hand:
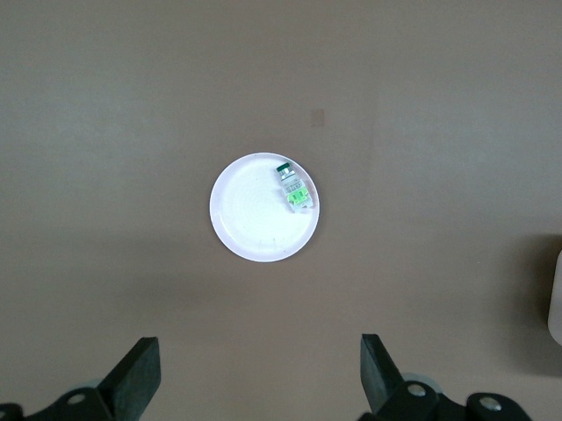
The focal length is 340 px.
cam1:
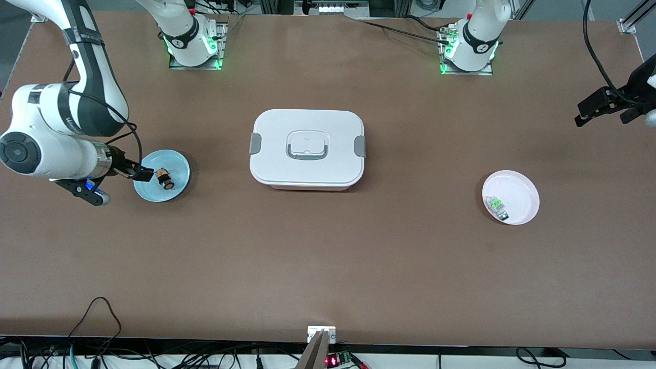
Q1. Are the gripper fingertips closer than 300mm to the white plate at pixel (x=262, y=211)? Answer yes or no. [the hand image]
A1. No

